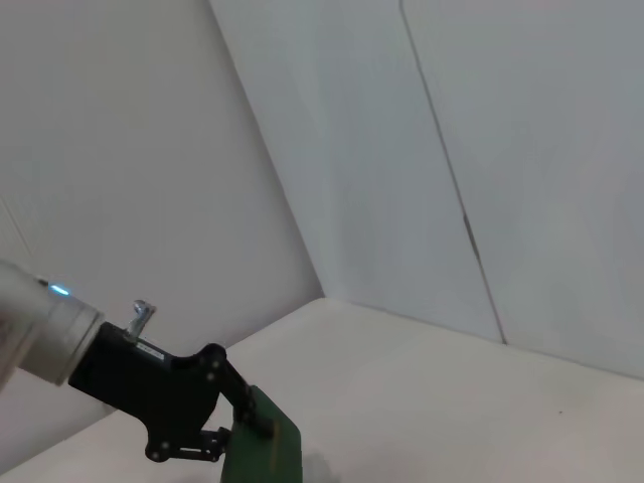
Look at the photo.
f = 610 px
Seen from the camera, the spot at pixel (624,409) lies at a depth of 20.2 inches.
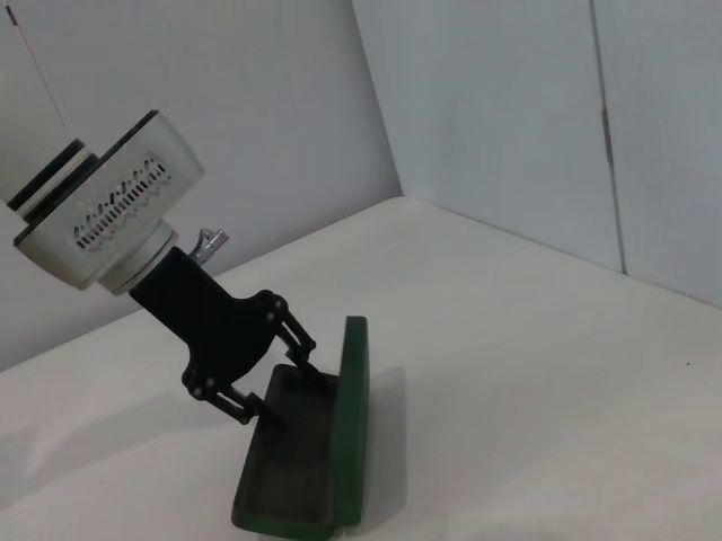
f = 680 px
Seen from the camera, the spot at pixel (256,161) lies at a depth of 34.6 inches.
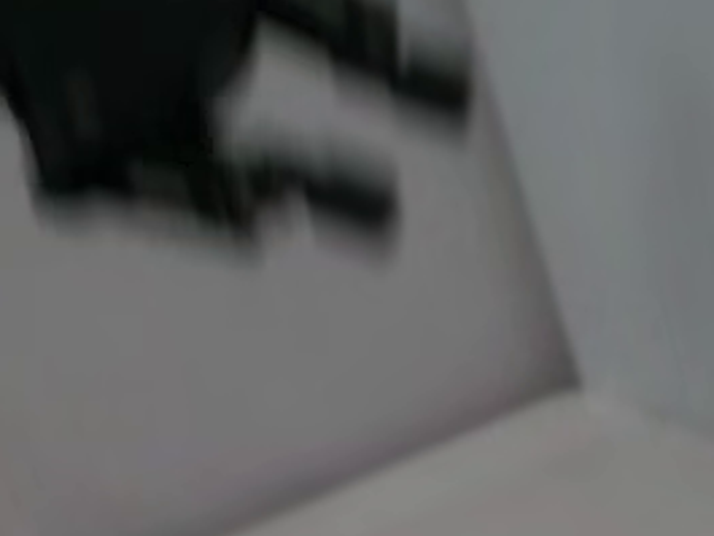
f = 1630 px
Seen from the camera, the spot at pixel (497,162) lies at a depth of 40.5 inches.
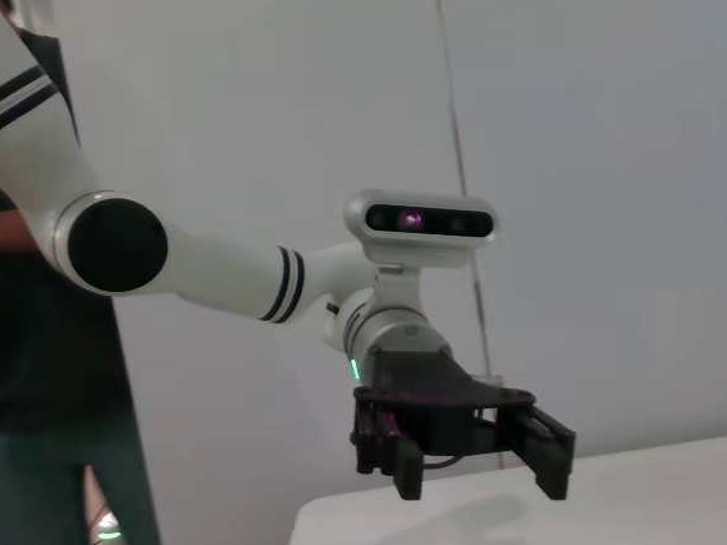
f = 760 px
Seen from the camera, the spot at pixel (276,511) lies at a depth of 32.9 inches.
